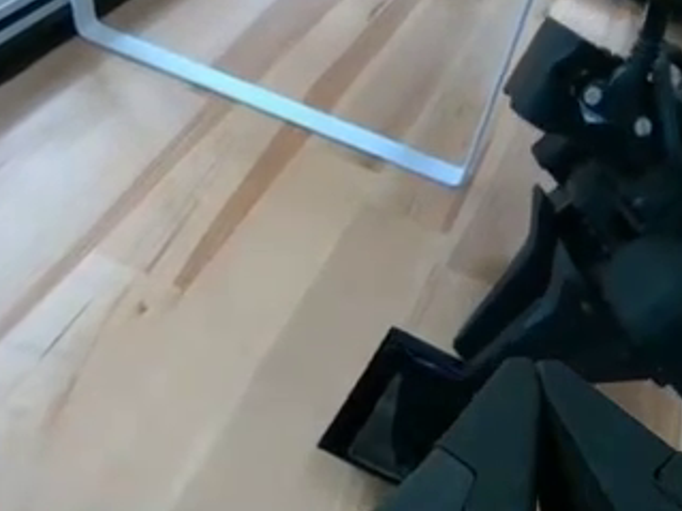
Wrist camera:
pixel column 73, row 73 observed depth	39.4 centimetres.
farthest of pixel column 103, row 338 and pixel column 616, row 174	Pixel column 103, row 338.
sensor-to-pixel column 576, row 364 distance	23.6 centimetres.
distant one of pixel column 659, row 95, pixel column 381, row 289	Pixel column 381, row 289.
